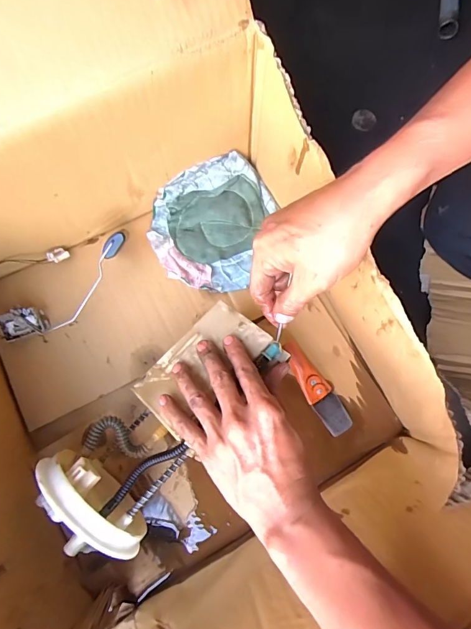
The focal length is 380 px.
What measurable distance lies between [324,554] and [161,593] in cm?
24.1

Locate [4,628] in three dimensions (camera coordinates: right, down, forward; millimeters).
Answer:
(-190, 259, 302)

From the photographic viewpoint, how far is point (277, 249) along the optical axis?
0.296 metres

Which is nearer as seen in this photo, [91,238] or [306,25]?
[91,238]

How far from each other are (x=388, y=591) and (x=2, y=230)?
1.583 ft

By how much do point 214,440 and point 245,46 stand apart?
1.162 feet

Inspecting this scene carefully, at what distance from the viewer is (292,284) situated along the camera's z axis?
316 mm

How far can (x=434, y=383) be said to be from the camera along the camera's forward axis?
35.4cm

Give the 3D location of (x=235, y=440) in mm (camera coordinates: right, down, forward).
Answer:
(0, 100, 300)

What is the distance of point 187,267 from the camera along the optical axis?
1.597ft

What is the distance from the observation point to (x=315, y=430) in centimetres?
44.6

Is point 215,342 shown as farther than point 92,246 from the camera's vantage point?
No

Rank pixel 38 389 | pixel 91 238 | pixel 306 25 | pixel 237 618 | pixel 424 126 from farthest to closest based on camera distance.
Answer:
pixel 306 25, pixel 91 238, pixel 38 389, pixel 237 618, pixel 424 126

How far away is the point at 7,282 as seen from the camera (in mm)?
493

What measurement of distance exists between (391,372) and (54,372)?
1.298 ft

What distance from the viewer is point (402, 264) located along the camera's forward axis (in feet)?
1.715

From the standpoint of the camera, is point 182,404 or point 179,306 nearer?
point 182,404

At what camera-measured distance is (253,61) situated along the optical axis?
384 mm

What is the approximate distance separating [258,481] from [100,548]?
0.152m

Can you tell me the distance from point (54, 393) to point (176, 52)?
1.237 ft

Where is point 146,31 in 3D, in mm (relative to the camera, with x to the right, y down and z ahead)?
(-74, -234, 334)

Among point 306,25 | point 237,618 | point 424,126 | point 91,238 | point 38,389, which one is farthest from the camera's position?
point 306,25

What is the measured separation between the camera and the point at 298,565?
0.863 ft
